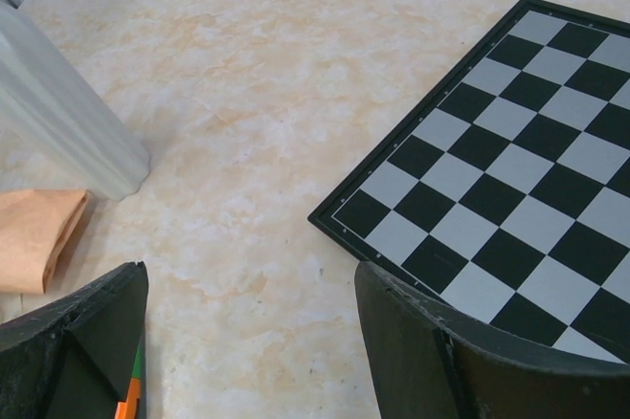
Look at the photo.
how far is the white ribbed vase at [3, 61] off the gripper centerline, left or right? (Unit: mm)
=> Left by 191mm.
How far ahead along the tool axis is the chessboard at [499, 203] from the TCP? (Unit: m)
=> 0.132m.
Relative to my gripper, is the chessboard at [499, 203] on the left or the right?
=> Right.
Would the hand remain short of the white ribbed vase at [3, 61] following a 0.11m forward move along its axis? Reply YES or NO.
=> YES.
